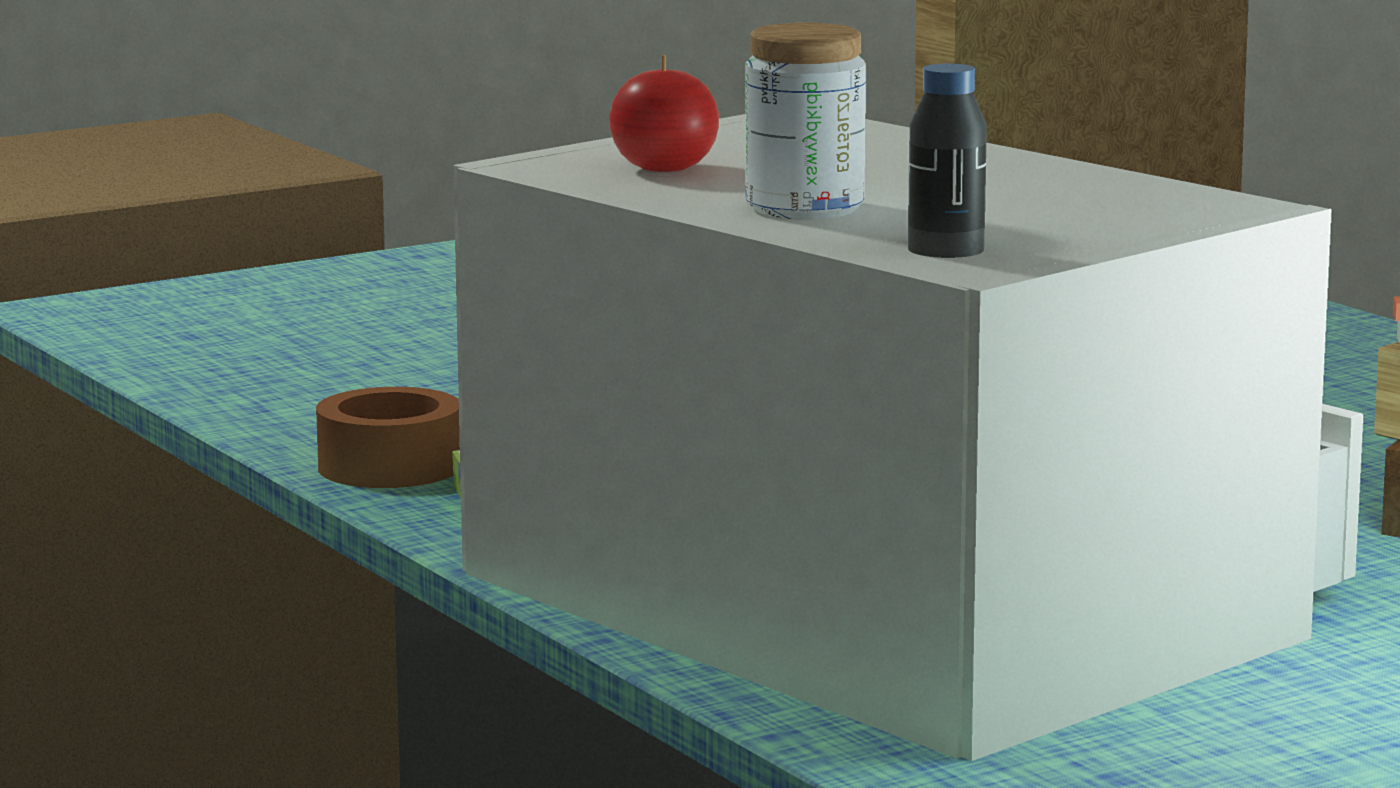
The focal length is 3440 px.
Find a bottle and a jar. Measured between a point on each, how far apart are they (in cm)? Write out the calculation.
Bottle: at (947, 166), depth ≈ 199.4 cm
Jar: at (805, 121), depth ≈ 208.7 cm
Difference across the image ≈ 8.6 cm
Depth difference = 208.7 − 199.4 = 9.3 cm
Straight-line distance = √(difference across the image² + depth difference²) = √(8.6² + 9.3²) = 12.7 cm
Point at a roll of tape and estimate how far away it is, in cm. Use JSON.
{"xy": [387, 436], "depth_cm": 252.1}
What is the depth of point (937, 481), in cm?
197.6
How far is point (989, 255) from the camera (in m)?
2.01
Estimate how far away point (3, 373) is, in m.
3.54
